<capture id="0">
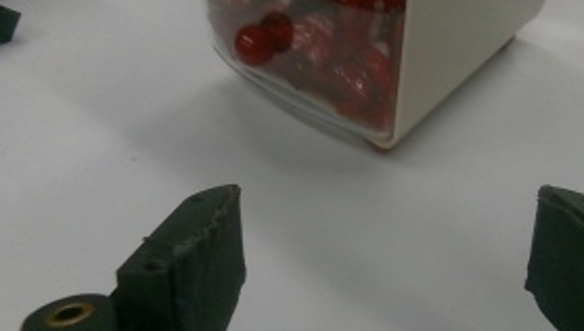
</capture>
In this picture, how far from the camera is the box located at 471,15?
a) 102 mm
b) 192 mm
b) 192 mm
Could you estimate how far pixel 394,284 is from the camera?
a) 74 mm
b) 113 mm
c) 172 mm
c) 172 mm
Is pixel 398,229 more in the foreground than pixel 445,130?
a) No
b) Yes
b) Yes
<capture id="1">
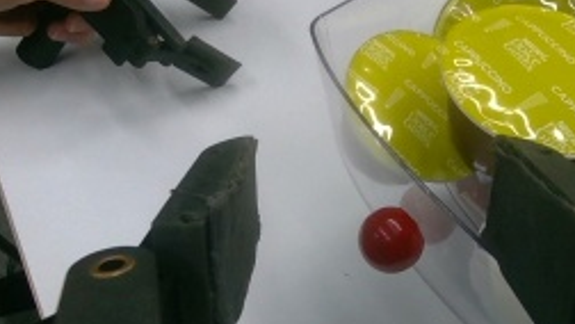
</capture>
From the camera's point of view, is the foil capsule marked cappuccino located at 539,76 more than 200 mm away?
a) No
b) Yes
a) No
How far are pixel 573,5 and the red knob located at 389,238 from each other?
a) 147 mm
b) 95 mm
b) 95 mm
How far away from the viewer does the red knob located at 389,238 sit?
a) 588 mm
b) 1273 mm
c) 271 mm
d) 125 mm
d) 125 mm
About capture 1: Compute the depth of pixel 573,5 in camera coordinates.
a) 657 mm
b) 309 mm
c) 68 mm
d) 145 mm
d) 145 mm
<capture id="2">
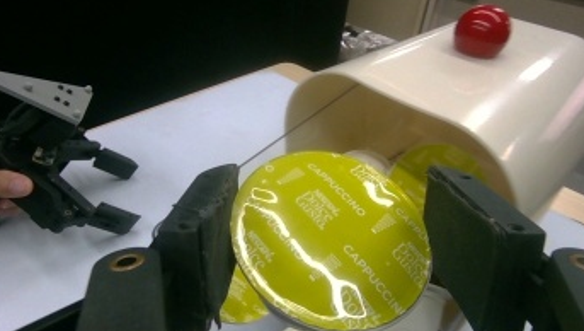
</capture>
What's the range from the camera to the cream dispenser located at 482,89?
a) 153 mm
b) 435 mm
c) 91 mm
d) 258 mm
a) 153 mm
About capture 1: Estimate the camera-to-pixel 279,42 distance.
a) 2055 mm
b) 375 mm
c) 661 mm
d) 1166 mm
b) 375 mm
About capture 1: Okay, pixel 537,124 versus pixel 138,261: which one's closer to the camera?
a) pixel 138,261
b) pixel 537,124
a) pixel 138,261
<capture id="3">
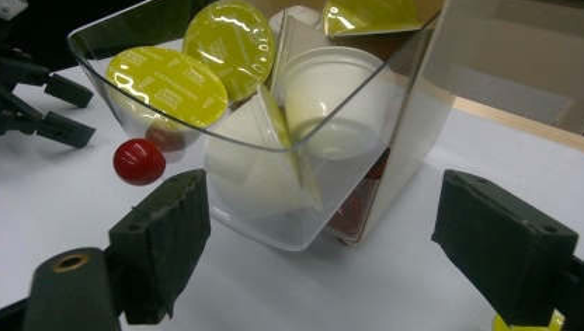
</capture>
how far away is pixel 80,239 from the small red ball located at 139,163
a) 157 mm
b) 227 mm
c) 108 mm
a) 157 mm
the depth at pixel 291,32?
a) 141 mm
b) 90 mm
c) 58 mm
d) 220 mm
a) 141 mm
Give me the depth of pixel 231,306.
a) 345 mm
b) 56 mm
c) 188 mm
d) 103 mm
c) 188 mm
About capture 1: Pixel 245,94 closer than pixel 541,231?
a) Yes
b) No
b) No
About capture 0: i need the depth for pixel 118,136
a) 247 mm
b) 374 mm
a) 247 mm
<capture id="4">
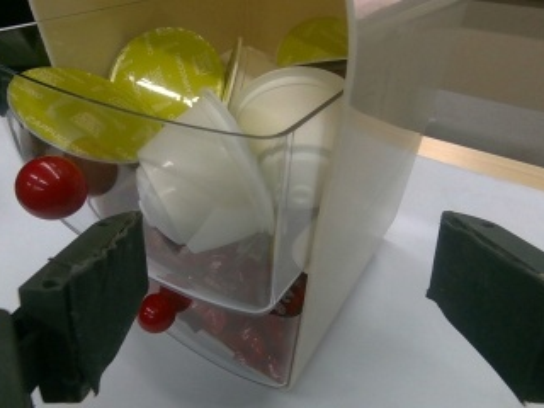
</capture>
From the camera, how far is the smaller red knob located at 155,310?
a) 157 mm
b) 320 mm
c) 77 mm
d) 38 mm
a) 157 mm
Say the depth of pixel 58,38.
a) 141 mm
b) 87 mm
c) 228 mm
a) 141 mm
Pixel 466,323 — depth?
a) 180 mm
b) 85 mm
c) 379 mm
b) 85 mm
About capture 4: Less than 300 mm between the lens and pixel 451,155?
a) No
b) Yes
a) No
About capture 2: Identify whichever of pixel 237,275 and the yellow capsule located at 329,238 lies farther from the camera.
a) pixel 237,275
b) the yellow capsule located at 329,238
a) pixel 237,275
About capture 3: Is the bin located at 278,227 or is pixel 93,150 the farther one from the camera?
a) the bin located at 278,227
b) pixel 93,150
b) pixel 93,150
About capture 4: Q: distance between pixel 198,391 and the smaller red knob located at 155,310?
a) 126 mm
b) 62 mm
b) 62 mm
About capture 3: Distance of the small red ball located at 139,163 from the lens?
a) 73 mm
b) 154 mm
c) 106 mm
c) 106 mm
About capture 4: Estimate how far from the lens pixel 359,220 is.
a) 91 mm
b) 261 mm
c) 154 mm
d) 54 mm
c) 154 mm
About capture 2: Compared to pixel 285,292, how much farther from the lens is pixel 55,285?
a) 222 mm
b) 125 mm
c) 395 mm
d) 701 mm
a) 222 mm
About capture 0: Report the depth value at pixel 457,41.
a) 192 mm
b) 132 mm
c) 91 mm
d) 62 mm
a) 192 mm
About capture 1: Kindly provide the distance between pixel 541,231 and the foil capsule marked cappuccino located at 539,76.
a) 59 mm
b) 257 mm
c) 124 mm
a) 59 mm
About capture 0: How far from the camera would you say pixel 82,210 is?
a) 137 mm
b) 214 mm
b) 214 mm
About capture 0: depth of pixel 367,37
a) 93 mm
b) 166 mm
b) 166 mm
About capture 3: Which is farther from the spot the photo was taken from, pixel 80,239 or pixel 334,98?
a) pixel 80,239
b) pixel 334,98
a) pixel 80,239
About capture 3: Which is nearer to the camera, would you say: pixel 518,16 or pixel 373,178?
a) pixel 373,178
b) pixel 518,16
a) pixel 373,178
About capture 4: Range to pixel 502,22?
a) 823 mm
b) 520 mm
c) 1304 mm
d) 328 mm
c) 1304 mm
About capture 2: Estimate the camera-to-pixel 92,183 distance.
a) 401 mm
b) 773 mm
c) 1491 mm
a) 401 mm
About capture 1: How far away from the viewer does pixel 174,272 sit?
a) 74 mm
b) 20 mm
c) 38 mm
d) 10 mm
a) 74 mm
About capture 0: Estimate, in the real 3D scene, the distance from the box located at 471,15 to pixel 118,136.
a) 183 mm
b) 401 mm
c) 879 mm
a) 183 mm
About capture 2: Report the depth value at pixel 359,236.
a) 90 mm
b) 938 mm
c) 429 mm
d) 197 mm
a) 90 mm
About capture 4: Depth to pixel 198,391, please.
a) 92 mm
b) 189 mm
b) 189 mm
